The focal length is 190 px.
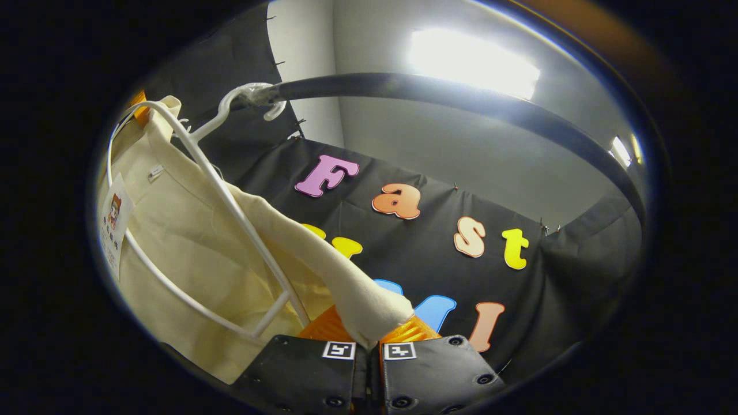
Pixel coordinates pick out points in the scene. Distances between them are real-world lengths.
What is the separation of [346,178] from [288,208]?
316 millimetres

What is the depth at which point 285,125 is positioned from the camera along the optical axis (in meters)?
0.999

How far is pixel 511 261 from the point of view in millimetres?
632

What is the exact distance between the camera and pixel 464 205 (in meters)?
0.828

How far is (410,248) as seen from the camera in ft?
2.169

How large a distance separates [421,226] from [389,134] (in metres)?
1.699

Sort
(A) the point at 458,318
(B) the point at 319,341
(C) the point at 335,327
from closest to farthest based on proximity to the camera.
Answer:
(B) the point at 319,341, (C) the point at 335,327, (A) the point at 458,318

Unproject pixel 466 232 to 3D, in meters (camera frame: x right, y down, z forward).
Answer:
(0.416, 0.103, 0.725)

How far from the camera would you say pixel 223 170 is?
2.361 feet

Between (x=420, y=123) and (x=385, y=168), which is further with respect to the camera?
(x=420, y=123)

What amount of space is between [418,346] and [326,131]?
2.392 meters

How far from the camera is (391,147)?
7.067ft

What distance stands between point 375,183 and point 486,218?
0.594 m

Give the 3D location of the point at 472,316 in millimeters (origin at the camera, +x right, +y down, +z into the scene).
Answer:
(375, 439, 498)

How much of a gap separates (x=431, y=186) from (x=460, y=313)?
26.44 inches

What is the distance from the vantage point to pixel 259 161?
35.78 inches

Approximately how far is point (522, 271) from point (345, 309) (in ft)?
3.055

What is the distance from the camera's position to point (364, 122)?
203.6 cm

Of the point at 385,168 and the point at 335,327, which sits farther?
the point at 385,168

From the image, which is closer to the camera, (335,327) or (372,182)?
(335,327)

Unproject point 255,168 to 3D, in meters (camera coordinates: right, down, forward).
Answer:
(-0.650, -0.278, 0.871)

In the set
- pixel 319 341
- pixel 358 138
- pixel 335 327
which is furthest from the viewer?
pixel 358 138

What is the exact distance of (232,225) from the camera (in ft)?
0.441
